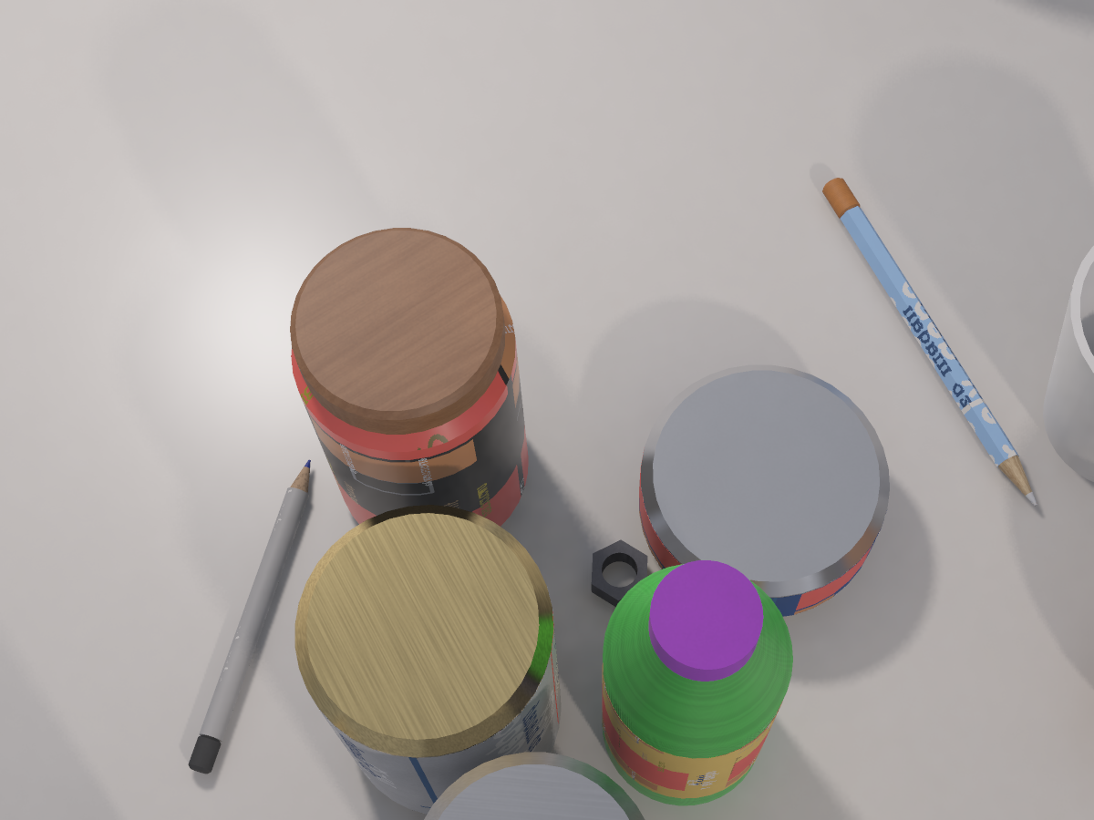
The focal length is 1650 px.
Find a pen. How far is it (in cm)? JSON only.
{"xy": [251, 625], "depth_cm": 57.2}
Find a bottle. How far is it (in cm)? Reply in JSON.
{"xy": [692, 681], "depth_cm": 44.7}
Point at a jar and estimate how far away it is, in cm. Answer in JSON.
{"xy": [411, 375], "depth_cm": 47.9}
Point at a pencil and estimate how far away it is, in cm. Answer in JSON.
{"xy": [927, 334], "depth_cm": 60.8}
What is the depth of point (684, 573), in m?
0.441
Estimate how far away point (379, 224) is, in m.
0.642
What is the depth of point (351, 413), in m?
0.477
